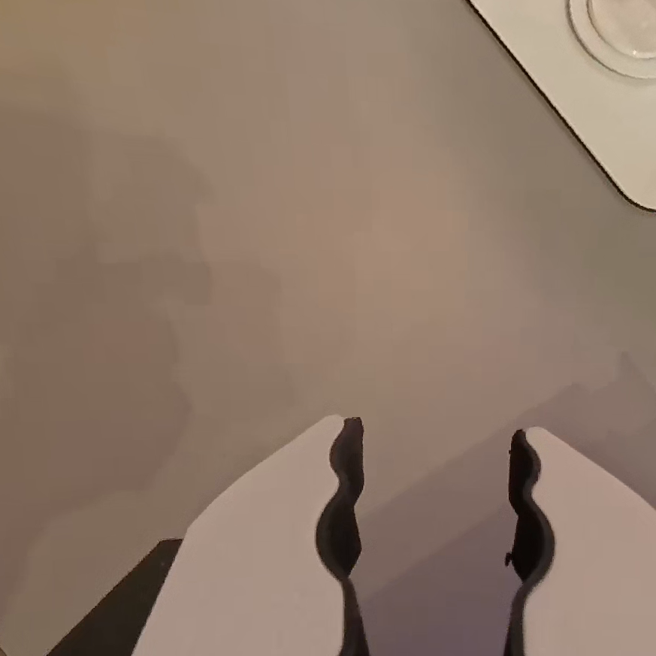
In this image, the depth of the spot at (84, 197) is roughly 362 millimeters.
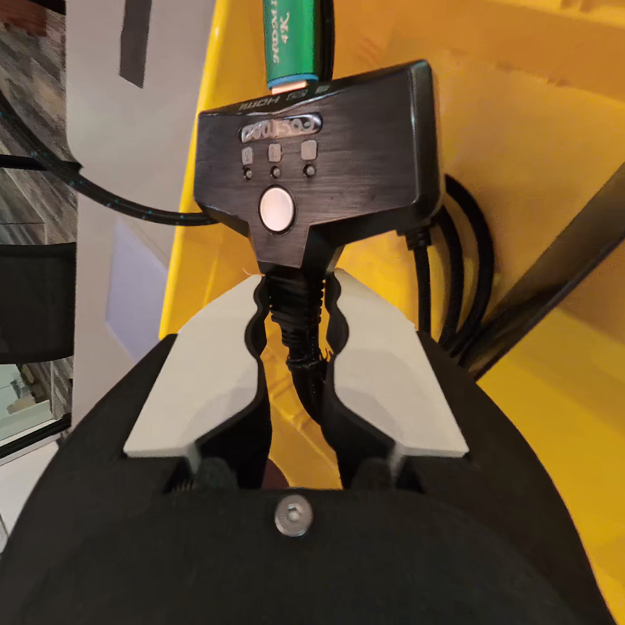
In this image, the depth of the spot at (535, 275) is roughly 136 millimeters.
